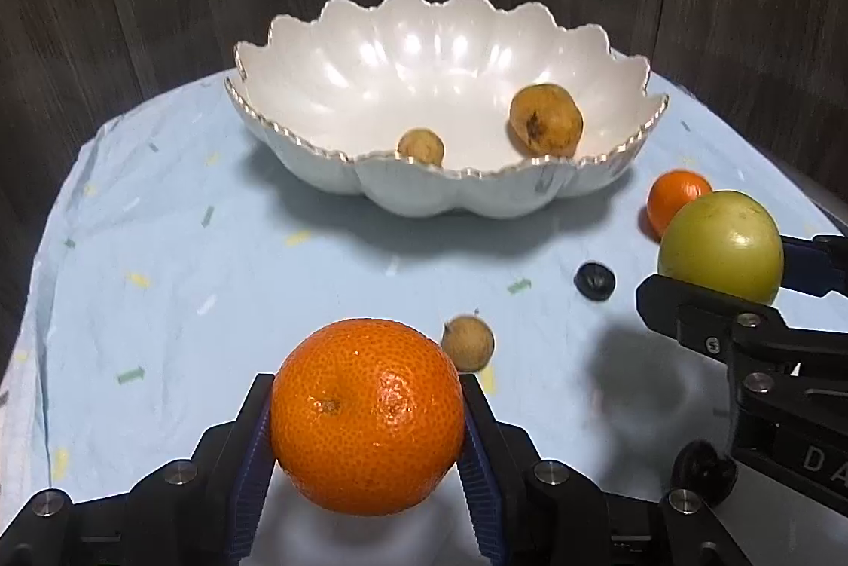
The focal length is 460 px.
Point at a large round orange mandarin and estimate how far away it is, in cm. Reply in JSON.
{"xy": [367, 423], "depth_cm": 8.7}
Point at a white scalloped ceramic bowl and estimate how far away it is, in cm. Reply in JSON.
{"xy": [334, 90], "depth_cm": 34.2}
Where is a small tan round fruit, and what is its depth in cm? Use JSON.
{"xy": [543, 114], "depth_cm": 25.7}
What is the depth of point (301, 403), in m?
0.093
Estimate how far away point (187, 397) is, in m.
0.186
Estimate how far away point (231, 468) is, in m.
0.077
